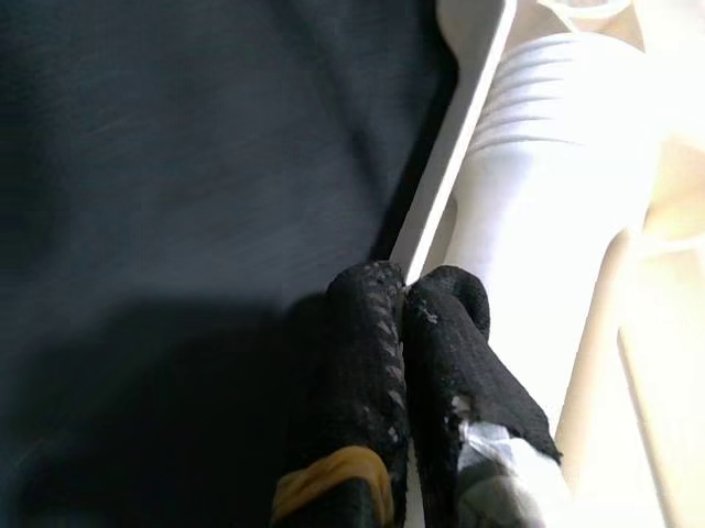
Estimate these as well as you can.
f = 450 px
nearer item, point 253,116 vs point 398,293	Point 398,293
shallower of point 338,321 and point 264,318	Point 338,321
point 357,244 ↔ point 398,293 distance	0.041 m
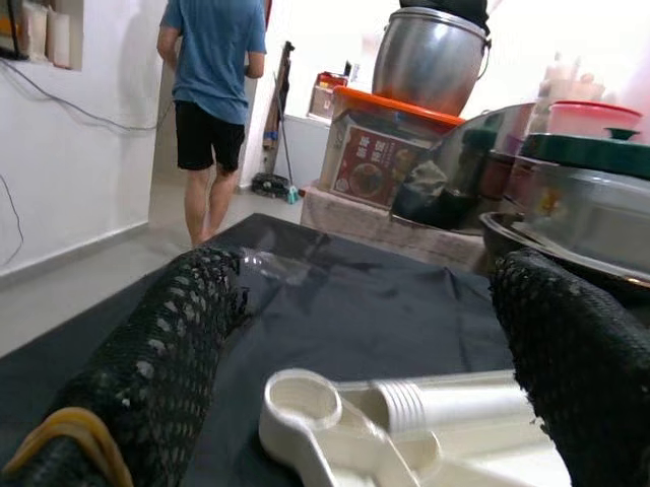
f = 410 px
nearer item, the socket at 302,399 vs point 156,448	Point 156,448
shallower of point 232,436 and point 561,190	Point 232,436
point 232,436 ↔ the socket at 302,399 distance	0.053 m
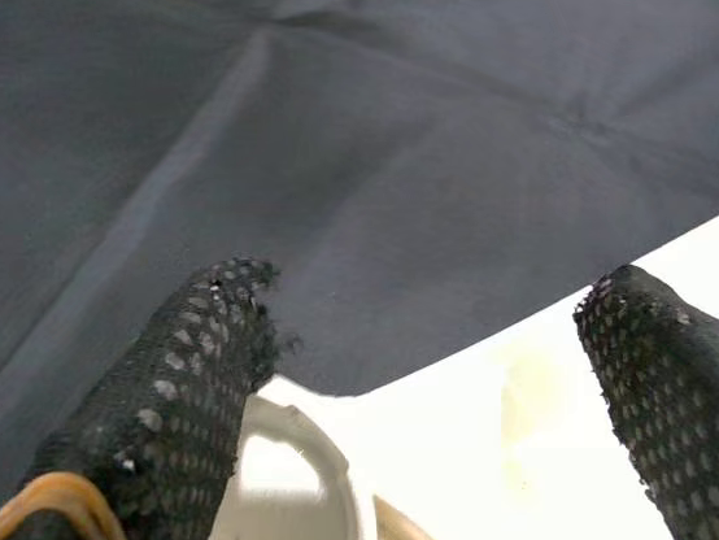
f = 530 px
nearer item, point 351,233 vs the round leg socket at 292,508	The round leg socket at 292,508
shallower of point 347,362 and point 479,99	Point 347,362
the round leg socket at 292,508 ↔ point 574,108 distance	0.143 m
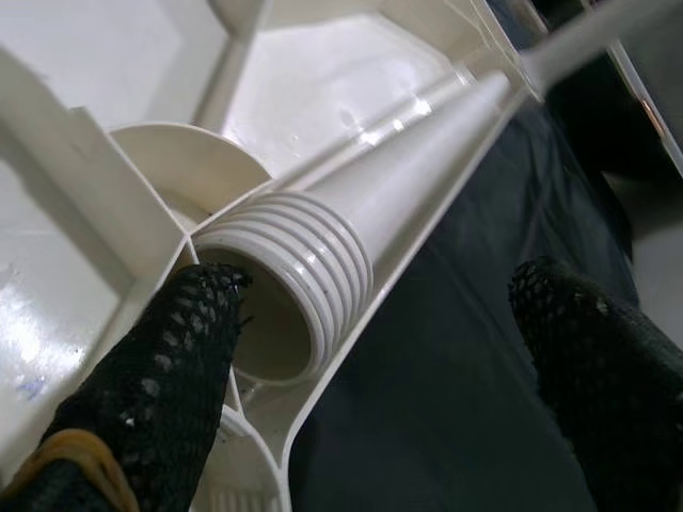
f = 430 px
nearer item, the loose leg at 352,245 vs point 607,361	Point 607,361
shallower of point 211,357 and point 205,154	Point 211,357
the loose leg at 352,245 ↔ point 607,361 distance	0.062 m
